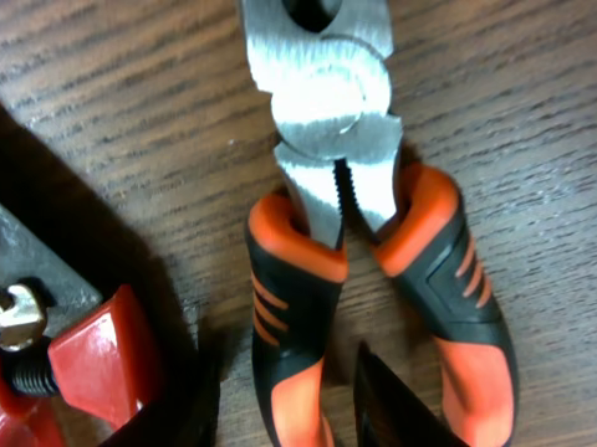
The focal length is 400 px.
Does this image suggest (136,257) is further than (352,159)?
Yes

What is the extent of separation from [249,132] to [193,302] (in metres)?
0.040

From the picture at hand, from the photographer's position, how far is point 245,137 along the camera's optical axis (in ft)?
0.232

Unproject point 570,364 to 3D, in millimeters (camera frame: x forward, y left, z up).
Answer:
(101, -67, -35)

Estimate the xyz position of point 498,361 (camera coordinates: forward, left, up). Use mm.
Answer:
(74, -36, -25)

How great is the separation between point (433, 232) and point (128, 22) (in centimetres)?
5.7

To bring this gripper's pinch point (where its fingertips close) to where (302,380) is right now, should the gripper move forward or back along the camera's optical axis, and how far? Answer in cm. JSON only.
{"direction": "back", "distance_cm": 2.0}

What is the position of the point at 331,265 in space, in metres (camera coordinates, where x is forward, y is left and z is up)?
(0.065, -0.005, -0.007)

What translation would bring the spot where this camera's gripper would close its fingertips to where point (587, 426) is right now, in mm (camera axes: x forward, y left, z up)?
(18, -83, -22)

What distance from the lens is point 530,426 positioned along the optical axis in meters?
0.112

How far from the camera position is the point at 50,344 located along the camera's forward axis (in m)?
0.074

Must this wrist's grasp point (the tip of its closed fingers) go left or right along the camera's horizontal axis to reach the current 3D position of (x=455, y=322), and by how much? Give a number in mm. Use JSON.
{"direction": "right", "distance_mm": 30}

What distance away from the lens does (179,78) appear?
2.58 inches

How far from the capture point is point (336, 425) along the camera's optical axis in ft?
0.353

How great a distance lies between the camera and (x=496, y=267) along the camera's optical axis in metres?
0.086

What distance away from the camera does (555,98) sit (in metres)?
0.070

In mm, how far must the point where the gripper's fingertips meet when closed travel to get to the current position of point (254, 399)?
15

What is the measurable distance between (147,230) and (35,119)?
2.7cm

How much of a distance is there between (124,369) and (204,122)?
47mm

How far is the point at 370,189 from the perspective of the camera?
0.202 feet

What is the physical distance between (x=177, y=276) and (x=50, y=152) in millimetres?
33

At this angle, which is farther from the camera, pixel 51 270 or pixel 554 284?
pixel 554 284

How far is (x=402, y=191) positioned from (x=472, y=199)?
20 mm

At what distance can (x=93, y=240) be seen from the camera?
7.8 centimetres
